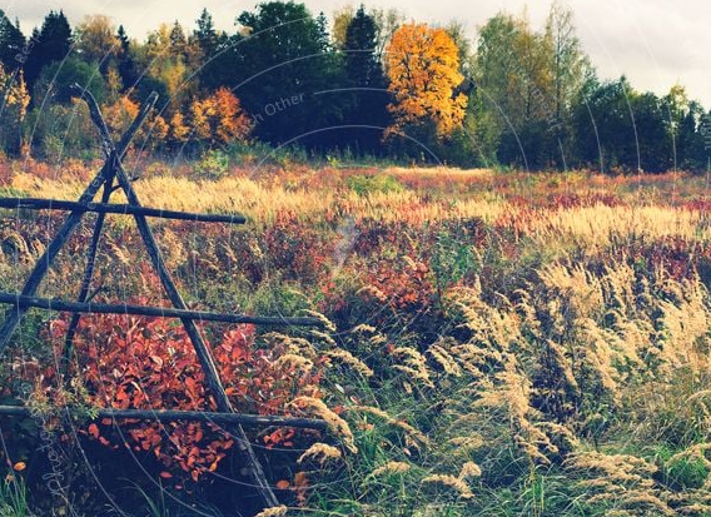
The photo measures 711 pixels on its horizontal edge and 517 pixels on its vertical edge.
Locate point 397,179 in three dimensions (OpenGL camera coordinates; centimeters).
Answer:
(68, 128, -1308)

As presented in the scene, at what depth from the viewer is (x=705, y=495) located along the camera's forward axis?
176 inches

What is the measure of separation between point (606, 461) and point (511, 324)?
174cm

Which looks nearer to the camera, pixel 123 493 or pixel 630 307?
pixel 123 493

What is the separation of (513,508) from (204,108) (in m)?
5.58

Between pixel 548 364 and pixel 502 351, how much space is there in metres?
0.69

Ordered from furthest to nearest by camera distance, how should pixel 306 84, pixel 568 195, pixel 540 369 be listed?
1. pixel 568 195
2. pixel 306 84
3. pixel 540 369

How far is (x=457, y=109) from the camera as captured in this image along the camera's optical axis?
9.64m

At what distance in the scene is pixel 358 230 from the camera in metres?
9.68

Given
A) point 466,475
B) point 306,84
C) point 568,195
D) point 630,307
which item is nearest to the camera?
point 466,475

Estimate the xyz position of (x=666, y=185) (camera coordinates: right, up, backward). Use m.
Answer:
(7.22, 1.68, -18.75)

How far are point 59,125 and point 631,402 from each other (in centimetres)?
876

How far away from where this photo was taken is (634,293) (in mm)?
7845

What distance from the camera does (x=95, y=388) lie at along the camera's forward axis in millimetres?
5066

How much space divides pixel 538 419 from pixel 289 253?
402 centimetres

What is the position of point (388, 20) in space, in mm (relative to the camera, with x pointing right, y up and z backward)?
(323, 2319, -7884)

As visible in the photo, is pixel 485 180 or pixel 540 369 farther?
pixel 485 180

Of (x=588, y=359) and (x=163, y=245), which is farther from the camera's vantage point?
(x=163, y=245)

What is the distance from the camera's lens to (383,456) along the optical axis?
16.8ft

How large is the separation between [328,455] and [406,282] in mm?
2838

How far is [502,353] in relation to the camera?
5815mm

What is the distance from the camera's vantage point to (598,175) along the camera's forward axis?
19.8 metres

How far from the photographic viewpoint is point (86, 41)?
28.0 feet
